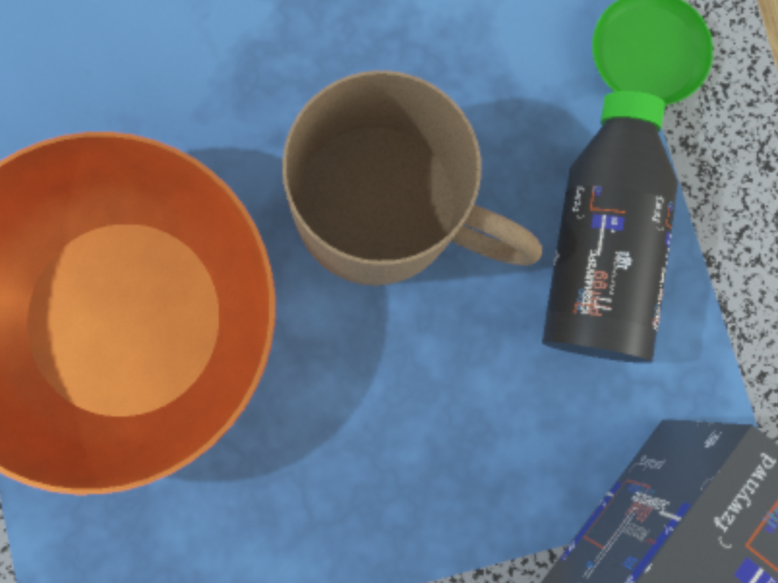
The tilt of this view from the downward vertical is 6 degrees.
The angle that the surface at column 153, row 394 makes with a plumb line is 90 degrees.
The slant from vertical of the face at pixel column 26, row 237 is 41 degrees.
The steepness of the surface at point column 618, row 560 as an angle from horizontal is 90 degrees.
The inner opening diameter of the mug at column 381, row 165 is 8.4 cm.
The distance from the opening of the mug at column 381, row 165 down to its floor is 8.8 cm.
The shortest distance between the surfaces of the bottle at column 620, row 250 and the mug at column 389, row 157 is 1.5 cm.
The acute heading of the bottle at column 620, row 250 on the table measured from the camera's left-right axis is 79 degrees.
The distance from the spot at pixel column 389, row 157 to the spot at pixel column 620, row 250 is 12.9 cm.
